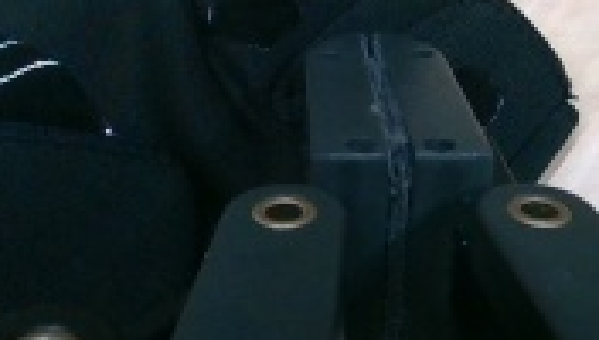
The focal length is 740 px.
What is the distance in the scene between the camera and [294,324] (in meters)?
0.062

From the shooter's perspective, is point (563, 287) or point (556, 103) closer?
point (563, 287)

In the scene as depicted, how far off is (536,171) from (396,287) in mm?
32

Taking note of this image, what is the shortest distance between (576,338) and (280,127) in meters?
0.056

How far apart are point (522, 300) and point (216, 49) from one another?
0.062m

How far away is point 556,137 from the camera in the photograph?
10.9 cm

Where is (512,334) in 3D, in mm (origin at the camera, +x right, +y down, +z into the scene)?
(19, 15, 68)

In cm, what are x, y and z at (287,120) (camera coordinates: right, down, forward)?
(-0.2, -0.7, 10.5)

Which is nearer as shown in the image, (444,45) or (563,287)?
(563,287)

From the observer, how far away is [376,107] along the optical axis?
90 millimetres

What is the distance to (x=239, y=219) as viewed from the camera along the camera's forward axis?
75 millimetres

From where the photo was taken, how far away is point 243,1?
0.111 m

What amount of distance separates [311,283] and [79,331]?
0.065 feet

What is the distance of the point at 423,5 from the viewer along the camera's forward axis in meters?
0.115

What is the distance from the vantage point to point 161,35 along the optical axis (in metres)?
0.105

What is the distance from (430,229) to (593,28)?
0.067 metres

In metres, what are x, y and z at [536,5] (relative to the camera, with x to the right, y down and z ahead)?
(0.043, -0.030, 0.131)

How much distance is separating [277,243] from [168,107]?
0.039 metres

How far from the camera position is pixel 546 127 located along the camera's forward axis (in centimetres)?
10.7

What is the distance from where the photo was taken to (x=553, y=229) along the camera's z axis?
7.2 centimetres
